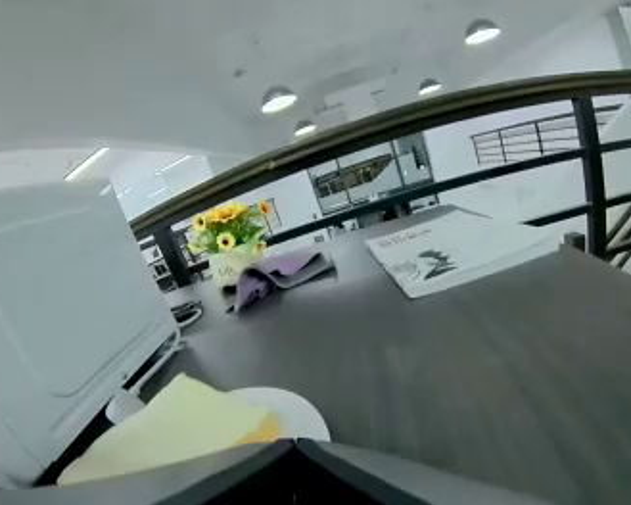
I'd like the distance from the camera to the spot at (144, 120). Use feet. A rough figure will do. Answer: 10 feet.
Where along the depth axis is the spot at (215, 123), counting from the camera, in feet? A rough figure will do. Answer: 16 feet.
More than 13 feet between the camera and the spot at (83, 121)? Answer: No.
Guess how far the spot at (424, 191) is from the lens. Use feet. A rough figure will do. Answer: 3 feet.
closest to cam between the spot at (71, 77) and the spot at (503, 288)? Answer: The spot at (503, 288).
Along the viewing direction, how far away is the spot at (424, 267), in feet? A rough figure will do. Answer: 1 foot.
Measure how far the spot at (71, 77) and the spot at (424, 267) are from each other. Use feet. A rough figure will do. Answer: 11 feet.
